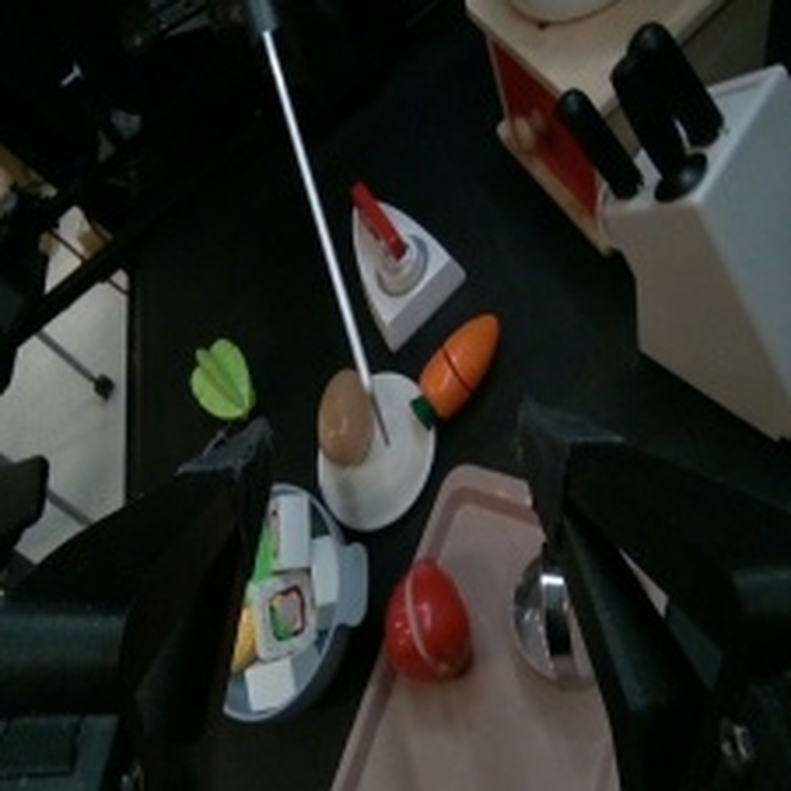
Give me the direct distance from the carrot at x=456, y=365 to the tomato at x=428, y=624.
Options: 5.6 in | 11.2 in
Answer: 5.6 in
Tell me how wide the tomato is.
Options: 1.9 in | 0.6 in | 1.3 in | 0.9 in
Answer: 1.9 in
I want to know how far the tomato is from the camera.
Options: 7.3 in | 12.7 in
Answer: 12.7 in
